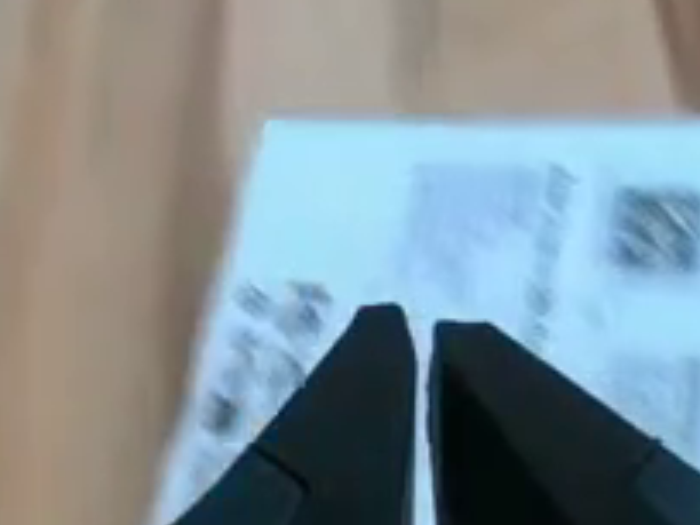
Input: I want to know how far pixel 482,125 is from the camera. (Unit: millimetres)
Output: About 204 millimetres from the camera.
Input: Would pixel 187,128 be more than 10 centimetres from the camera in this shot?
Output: yes
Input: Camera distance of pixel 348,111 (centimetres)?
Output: Looks like 22.1 centimetres.
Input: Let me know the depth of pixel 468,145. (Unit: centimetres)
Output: Somewhere near 20.3 centimetres.
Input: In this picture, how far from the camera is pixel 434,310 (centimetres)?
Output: Close to 19.2 centimetres.
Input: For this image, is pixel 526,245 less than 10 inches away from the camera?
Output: yes
